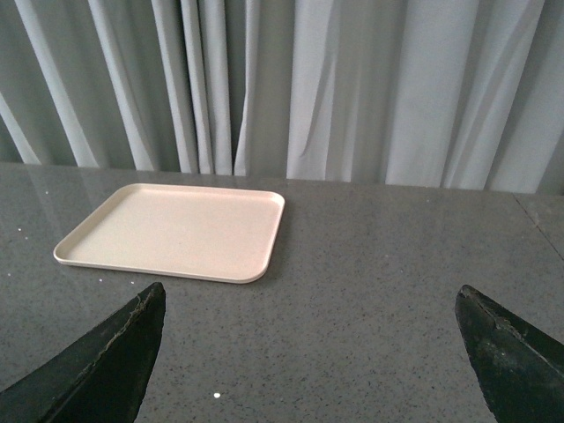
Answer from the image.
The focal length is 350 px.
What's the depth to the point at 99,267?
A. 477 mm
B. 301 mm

A. 477 mm

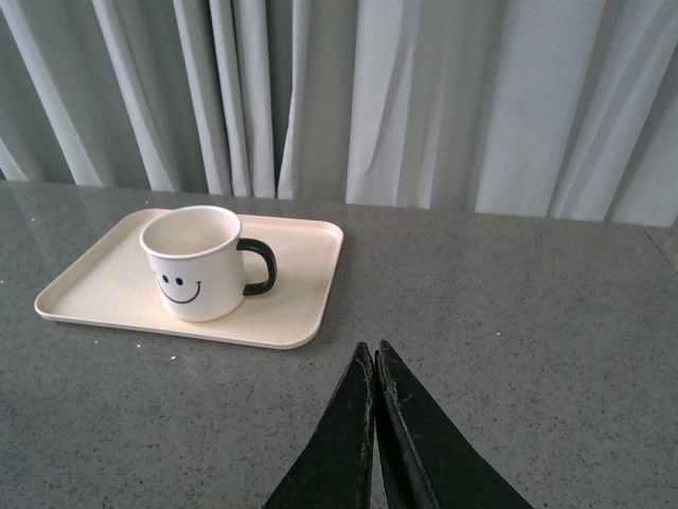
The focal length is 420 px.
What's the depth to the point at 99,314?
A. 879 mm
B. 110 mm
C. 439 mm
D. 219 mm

C. 439 mm

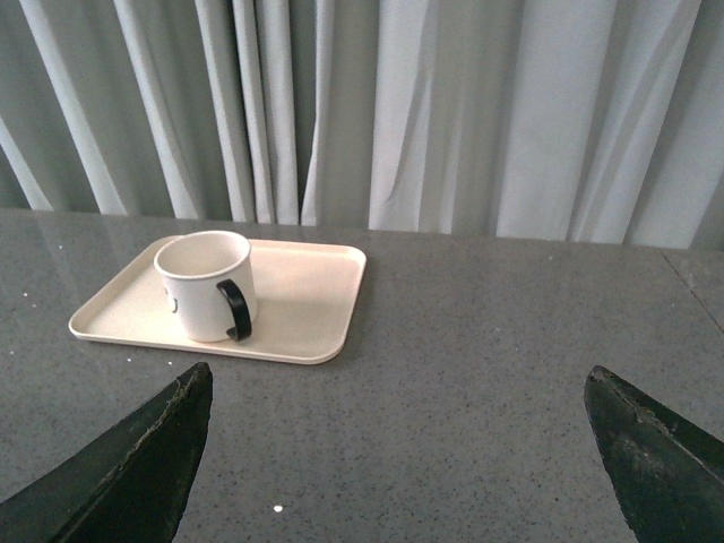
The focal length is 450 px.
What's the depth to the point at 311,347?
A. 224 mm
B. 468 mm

B. 468 mm

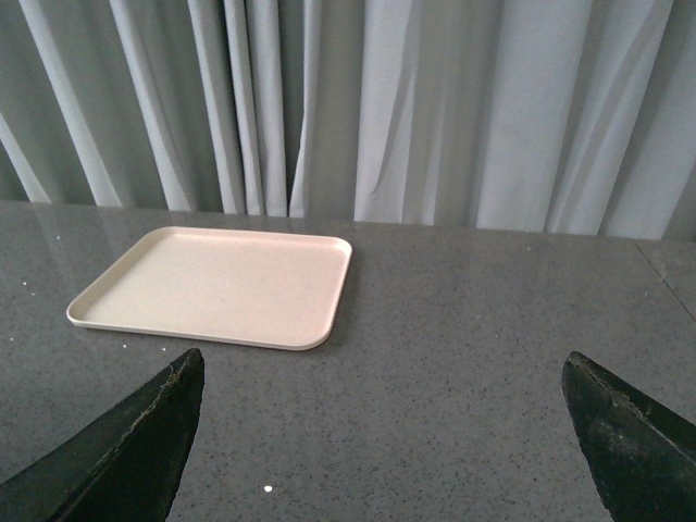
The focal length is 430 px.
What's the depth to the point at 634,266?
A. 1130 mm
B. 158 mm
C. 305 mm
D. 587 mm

D. 587 mm

